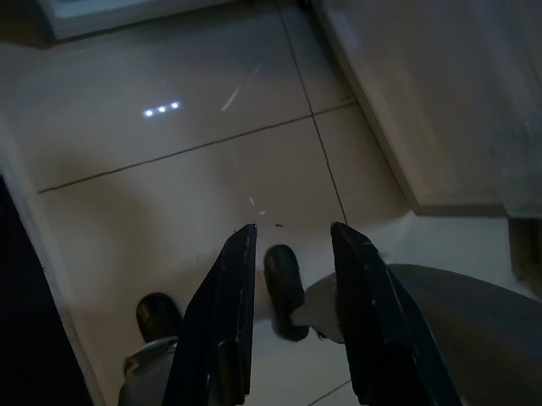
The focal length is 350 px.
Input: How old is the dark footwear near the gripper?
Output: The photo can't tell me that.
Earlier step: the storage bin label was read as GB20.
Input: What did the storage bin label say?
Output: The storage bin label said GB20.
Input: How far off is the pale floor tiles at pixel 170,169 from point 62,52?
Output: The distance separating point 62,52 and the pale floor tiles at pixel 170,169 is roughly 27.1 centimeters.
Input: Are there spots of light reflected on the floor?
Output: Yes, three small bright spots are reflected on it.
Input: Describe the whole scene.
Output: The camera looks down at a dim, shiny tiled floor with dark lines between the tiles. Two dark gripper fingers reach in from the bottom, with what look like a person's feet in dark footwear near them. Pale furniture or panels stand along the top and right, and a dark area runs down the left edge.
